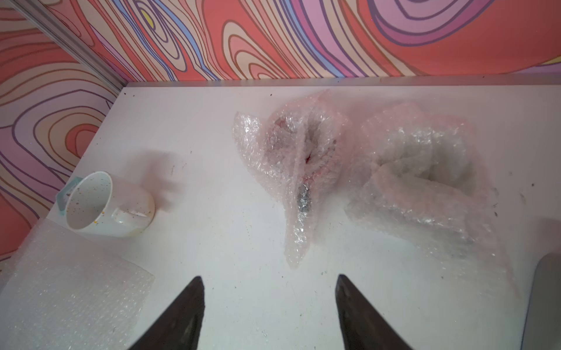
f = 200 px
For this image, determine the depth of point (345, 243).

26.8 cm

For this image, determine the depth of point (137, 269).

33.5 cm

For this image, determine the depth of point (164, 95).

51.2 cm

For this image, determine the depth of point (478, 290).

21.6 cm

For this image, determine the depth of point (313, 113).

23.3 cm

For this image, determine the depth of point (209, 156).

39.3 cm

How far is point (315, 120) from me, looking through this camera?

23.1 cm

